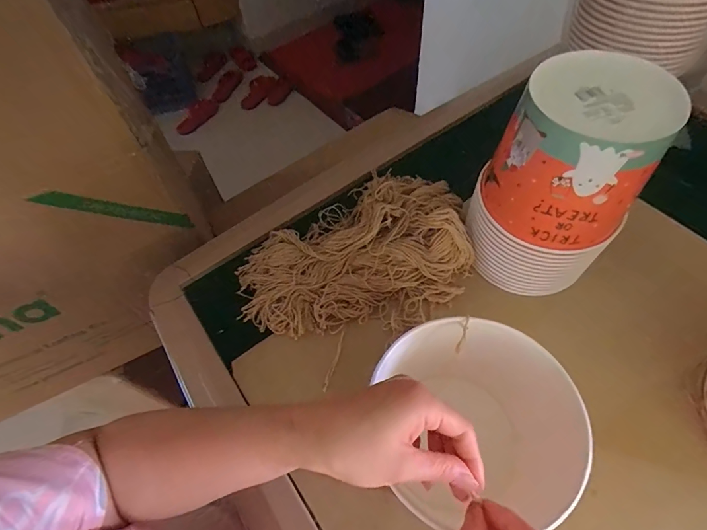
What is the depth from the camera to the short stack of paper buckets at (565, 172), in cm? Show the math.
Edge pixels: (639, 57), (495, 286)
True span parallel to the image plane ≈ 29.7 cm
Span in pixels = √((639 − 495)² + (286 − 57)²) = 271 px
Focal length ≈ 390 px
Depth = focal length × true span / span in pixels = 390 × 29.7 / 271 = 42.7 cm
